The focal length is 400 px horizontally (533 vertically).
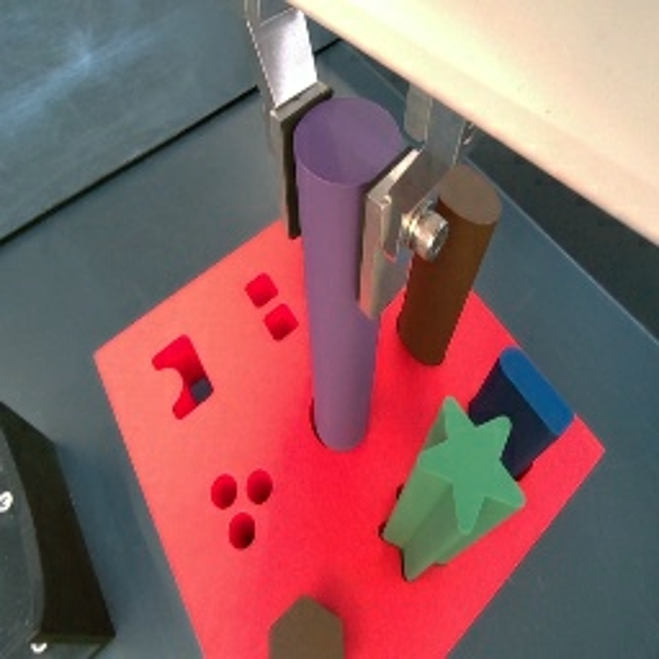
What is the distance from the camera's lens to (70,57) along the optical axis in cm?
37.2

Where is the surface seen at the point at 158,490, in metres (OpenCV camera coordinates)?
(-0.094, 0.069, 0.228)

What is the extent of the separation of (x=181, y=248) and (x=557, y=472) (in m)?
0.316

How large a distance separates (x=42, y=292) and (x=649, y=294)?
501mm

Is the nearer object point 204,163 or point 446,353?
point 446,353

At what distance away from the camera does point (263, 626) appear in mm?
201

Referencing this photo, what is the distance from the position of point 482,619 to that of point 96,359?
27.5cm

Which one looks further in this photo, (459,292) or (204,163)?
(204,163)

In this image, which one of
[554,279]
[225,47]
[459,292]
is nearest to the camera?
[459,292]

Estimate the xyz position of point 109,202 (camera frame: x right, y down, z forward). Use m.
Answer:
(-0.205, -0.092, 0.385)

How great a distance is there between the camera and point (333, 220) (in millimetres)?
120

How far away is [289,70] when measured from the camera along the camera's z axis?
0.123 m

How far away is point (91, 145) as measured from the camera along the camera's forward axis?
0.383 metres

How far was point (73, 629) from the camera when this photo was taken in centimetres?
20.6

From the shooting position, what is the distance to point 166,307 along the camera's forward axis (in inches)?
10.92

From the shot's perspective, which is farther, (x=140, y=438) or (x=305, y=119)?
(x=140, y=438)

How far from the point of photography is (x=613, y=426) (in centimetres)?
29.3

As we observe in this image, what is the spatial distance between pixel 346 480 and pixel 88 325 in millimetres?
240

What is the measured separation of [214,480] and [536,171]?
12.87 inches

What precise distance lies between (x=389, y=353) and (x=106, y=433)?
0.210 m

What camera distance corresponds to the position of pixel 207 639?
199 millimetres

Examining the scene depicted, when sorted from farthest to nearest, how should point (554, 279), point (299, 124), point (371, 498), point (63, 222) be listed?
point (63, 222) > point (554, 279) > point (371, 498) > point (299, 124)

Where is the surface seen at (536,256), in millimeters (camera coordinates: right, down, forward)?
(190, -49, 354)
